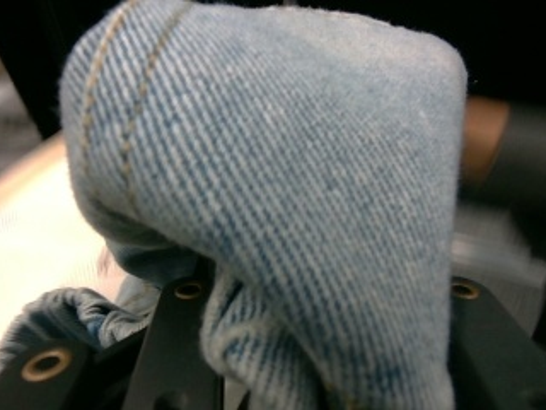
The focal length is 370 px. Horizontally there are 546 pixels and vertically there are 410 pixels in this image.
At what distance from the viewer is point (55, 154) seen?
0.624 metres

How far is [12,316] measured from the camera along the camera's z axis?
0.390 metres

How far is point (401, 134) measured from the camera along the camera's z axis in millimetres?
61

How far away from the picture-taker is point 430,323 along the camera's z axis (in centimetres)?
5.7

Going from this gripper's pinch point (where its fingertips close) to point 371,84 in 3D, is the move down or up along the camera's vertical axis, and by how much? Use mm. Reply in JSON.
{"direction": "up", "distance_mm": 28}

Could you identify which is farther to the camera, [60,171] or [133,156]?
[60,171]

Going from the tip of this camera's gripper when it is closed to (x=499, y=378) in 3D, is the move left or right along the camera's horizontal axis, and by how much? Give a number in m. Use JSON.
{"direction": "right", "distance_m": 0.026}

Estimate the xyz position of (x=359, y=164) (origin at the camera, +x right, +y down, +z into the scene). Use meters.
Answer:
(0.013, -0.006, 0.058)

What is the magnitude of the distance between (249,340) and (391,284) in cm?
2.4

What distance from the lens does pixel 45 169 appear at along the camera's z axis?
590 millimetres

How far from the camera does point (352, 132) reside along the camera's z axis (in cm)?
5.9

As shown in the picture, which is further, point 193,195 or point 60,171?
point 60,171

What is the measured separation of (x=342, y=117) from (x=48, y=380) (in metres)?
0.066

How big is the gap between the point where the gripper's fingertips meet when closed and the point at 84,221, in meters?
0.471

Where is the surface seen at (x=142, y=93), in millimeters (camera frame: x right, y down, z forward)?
(-19, -17, 55)

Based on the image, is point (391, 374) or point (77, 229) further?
point (77, 229)

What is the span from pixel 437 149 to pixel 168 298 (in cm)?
6.5

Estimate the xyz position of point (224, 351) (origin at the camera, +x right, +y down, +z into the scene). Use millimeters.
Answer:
(-8, 24, 62)

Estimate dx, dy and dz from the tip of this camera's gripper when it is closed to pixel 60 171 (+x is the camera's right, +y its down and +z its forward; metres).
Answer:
(-0.348, -0.061, 0.474)

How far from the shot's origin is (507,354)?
2.48 inches

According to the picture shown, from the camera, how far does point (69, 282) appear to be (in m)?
0.425

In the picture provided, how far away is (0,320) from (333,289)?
1.505 ft

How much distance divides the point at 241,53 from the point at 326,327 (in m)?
0.044

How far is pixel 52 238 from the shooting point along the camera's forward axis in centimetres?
47.7

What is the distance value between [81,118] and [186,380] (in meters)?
0.045
